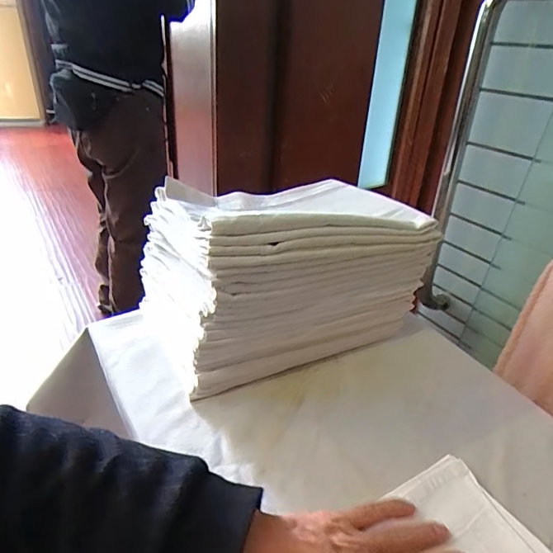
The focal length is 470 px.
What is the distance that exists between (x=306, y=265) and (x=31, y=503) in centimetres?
28.6

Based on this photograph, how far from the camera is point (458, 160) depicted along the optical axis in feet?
1.987

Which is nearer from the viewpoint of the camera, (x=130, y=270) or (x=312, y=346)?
(x=312, y=346)

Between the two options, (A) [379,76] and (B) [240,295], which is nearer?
(B) [240,295]

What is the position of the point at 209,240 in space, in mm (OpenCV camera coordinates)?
(-58, -31, 403)

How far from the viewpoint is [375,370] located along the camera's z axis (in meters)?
0.530

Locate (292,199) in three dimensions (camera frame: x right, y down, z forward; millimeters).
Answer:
(21, -101, 609)

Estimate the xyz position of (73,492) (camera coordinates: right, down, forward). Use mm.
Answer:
(-124, 132, 284)

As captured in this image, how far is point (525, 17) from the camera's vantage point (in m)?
0.560

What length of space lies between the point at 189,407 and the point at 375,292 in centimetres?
23.4

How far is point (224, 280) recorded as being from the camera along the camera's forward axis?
409mm

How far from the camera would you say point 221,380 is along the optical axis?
47.6 centimetres

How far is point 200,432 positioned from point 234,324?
10.7cm

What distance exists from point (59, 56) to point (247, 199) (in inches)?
33.26

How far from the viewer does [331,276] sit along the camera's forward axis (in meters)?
0.476

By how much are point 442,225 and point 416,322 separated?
145 mm

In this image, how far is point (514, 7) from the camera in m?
0.542

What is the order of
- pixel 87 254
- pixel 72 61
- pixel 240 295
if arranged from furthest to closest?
pixel 87 254 > pixel 72 61 > pixel 240 295

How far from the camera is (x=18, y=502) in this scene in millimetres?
274

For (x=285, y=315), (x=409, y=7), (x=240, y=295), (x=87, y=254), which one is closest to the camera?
(x=240, y=295)

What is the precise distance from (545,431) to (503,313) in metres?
0.212

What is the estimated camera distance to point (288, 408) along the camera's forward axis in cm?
46.5

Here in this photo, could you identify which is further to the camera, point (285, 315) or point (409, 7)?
point (409, 7)
